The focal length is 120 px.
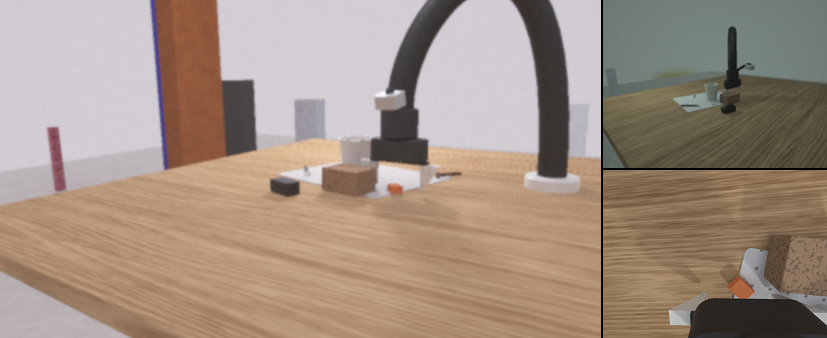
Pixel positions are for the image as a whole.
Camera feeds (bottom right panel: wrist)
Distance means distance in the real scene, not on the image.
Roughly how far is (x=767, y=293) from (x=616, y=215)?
23.1 cm

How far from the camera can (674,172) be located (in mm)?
143

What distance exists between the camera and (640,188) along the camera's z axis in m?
0.15

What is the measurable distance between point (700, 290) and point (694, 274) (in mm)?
25

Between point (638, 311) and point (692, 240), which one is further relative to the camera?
point (638, 311)

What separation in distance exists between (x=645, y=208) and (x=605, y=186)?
55 mm

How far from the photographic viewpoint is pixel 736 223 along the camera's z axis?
15.2 cm

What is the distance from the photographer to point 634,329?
0.19 metres

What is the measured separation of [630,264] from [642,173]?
12.0cm

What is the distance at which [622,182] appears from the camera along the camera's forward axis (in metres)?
0.15

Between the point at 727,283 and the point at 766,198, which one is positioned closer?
the point at 766,198

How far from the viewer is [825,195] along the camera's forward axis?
0.469ft

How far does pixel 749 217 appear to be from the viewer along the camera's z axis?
0.15 m

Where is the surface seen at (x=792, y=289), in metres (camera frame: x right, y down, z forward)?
(0.078, 0.036, 0.118)

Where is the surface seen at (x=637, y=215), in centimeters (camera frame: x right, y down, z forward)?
(-10.1, -5.1, 15.4)

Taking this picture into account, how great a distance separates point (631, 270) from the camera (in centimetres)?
16.8
